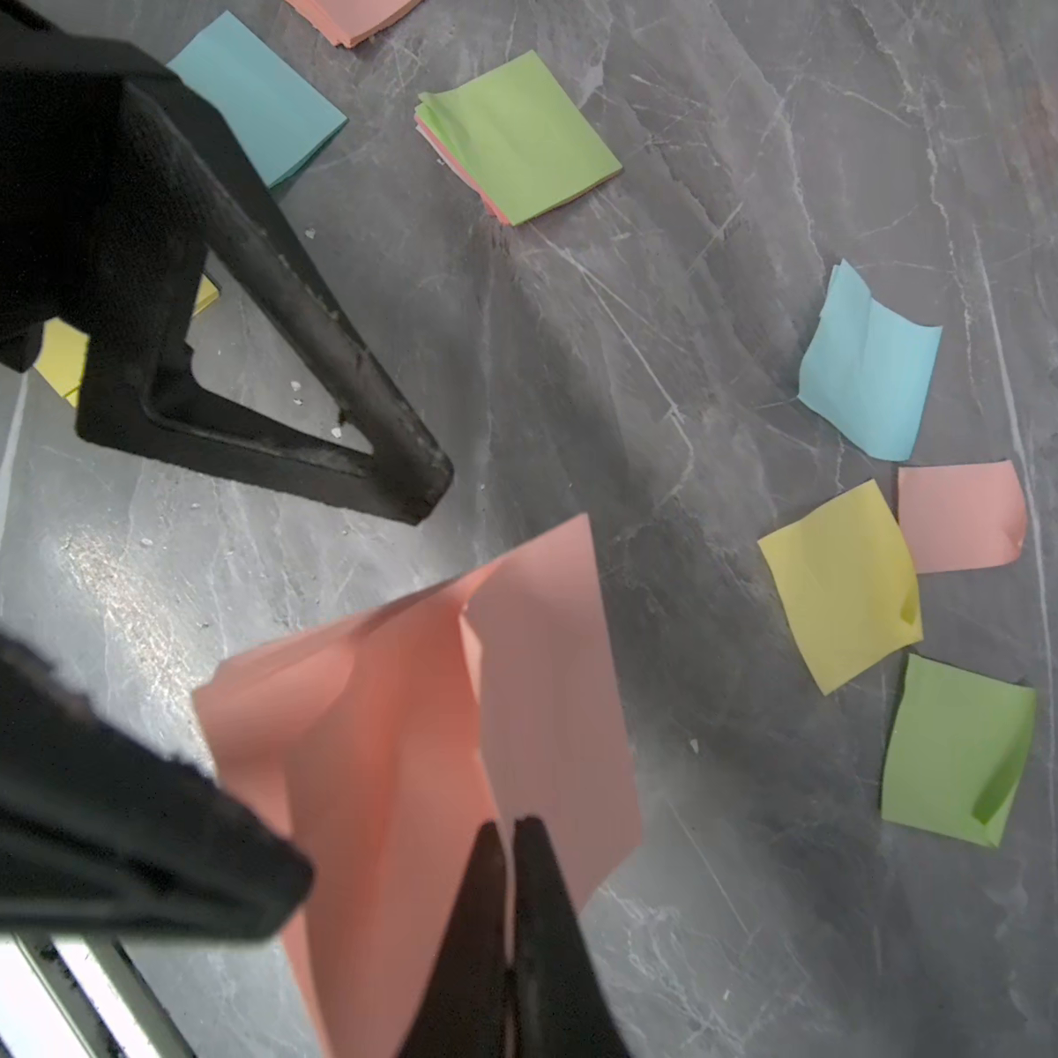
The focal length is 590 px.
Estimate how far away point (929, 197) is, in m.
0.331
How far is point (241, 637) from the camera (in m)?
0.255
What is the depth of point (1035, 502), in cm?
31.3
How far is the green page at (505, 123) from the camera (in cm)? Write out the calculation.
Real size: about 7.6 cm
Edge pixels: (473, 81), (565, 202)
Apparent size = sqrt((565 - 473)^2 + (202 - 81)^2) = 152 px
Depth = focal length * real size / apparent size = 590 * 7.6 / 152 = 29.5 cm
